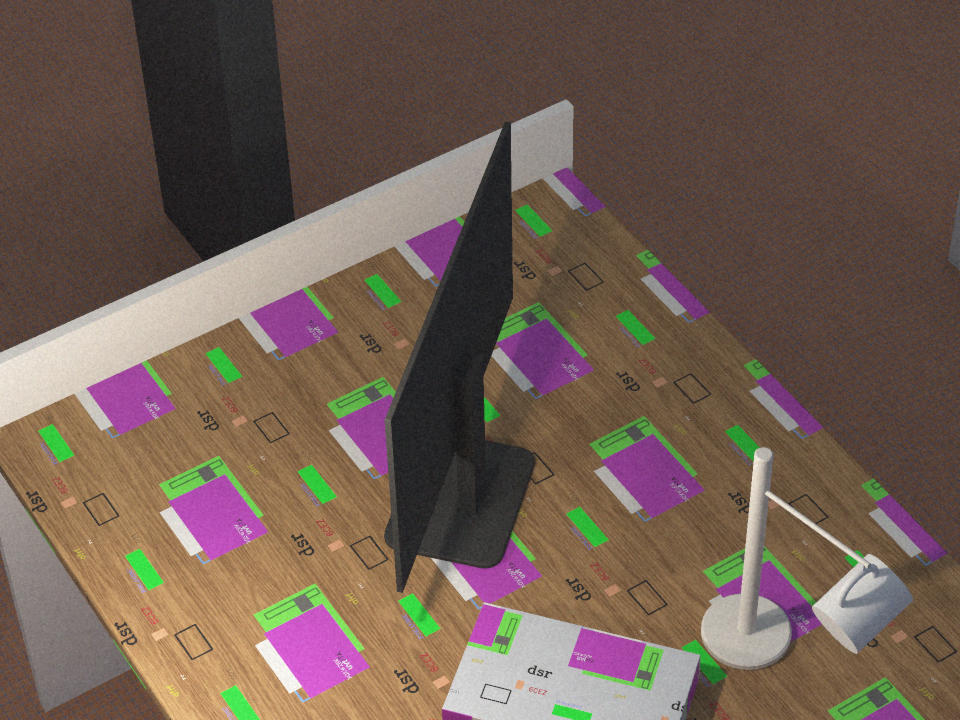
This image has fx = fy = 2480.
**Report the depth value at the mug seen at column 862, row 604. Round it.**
3.0 meters

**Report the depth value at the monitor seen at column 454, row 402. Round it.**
3.3 meters

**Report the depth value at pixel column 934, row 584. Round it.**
3.4 meters

